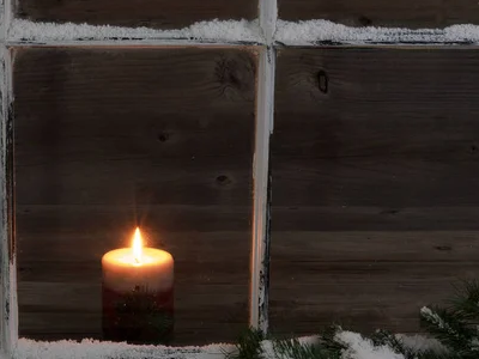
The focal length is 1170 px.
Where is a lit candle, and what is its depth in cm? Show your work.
Position in the image: (138, 293)
Edges: (135, 229), (139, 342)
Span in pixels = sqrt((139 - 135)^2 + (342 - 229)^2) = 113 px
Actual span: about 11.7 cm
Depth = focal length * actual span / span in pixels = 1170 * 11.7 / 113 = 121.1 cm
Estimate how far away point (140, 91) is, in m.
1.197
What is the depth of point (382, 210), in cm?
120.7
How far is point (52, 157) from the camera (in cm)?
120.5
